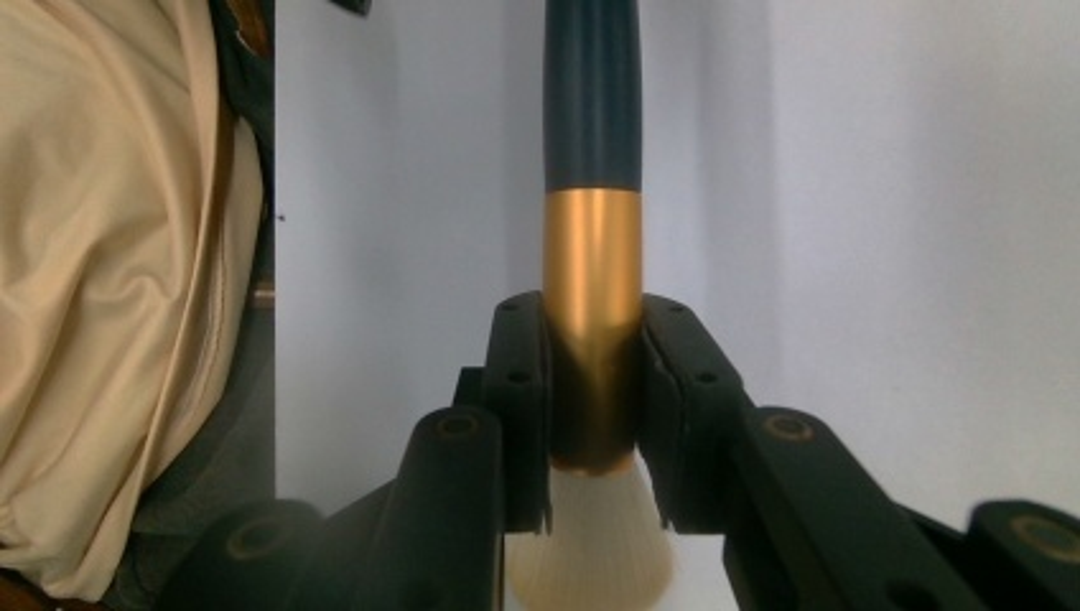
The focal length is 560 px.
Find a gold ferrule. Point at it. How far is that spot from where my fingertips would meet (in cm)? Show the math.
Where the fingertips would meet: pixel (582, 337), depth: about 11.2 cm
Gold ferrule: pixel (589, 215), depth: about 7.6 cm
Ahead = object depth - fingertip depth = 7.6 - 11.2 = -3.6 cm
Right of the fingertips: about -0.2 cm
Down from the fingertips: about -1.9 cm
Straight-line distance = sqrt(ahead^2 + right^2 + down^2) = sqrt((-3.6)^2 + (-0.2)^2 + (-1.9)^2) = 4.1 cm
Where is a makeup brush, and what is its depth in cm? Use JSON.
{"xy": [602, 497], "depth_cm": 8.0}
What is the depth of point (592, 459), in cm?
7.9
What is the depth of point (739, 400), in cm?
6.6
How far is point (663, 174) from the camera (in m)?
0.155
